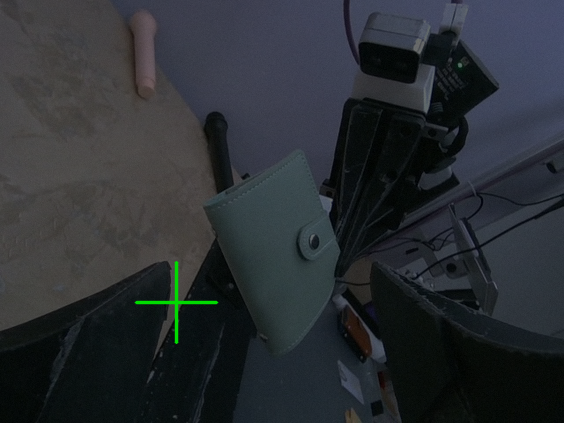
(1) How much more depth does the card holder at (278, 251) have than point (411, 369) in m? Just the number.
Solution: 0.096
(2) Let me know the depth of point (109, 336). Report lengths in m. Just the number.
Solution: 0.095
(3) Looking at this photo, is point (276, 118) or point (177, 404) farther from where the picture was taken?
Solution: point (276, 118)
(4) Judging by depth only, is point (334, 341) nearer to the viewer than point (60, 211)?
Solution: nope
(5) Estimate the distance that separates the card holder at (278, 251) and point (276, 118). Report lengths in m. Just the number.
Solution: 0.604
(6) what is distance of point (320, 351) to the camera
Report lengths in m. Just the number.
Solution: 0.652
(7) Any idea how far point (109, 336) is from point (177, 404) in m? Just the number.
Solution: 0.271
